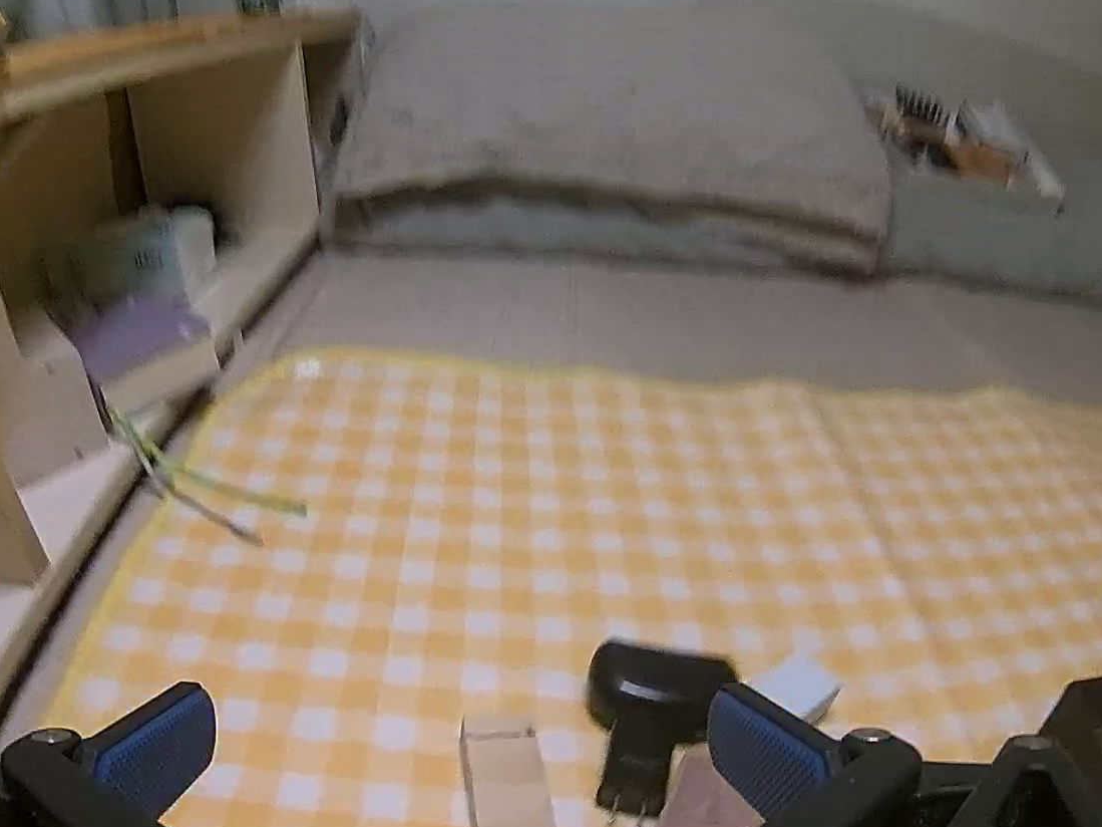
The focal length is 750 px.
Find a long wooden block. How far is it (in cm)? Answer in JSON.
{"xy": [511, 797], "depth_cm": 30.2}
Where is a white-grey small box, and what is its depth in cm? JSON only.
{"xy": [800, 681], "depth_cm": 35.7}
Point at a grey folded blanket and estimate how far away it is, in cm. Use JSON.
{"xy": [615, 134], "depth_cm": 80.1}
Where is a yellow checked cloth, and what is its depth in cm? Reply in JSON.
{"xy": [565, 506], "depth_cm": 50.5}
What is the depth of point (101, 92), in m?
0.763
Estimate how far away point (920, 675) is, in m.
0.376
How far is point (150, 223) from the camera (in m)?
0.679
